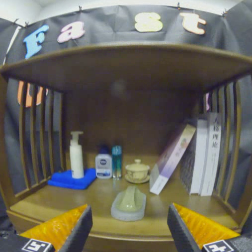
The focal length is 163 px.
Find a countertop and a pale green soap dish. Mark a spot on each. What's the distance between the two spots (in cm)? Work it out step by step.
Countertop: pixel (48, 206), depth ~ 34.6 cm
Pale green soap dish: pixel (128, 203), depth ~ 32.8 cm
Offset across the image ~ 20.6 cm
Depth offset = 34.6 - 32.8 = 1.8 cm
Straight-line distance = sqrt(offset across the image**2 + depth offset**2) = sqrt(20.6**2 + 1.8**2) = 20.7 cm
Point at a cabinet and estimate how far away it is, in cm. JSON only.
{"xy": [107, 121], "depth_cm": 58.1}
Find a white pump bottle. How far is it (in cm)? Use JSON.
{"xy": [76, 153], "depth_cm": 52.9}
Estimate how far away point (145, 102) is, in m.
0.558
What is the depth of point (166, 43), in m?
0.209
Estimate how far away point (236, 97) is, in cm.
30.6
